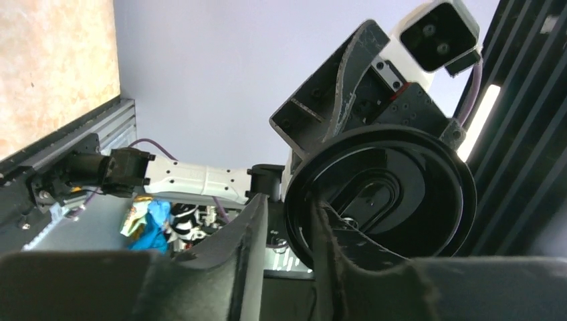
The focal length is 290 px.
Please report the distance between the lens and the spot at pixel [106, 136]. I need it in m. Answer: 0.671 m
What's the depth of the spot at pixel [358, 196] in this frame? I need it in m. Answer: 0.153 m
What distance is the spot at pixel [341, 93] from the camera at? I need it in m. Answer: 0.171 m
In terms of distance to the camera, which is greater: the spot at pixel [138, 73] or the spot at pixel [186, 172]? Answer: the spot at pixel [138, 73]
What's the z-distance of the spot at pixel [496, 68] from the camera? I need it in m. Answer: 2.657 m
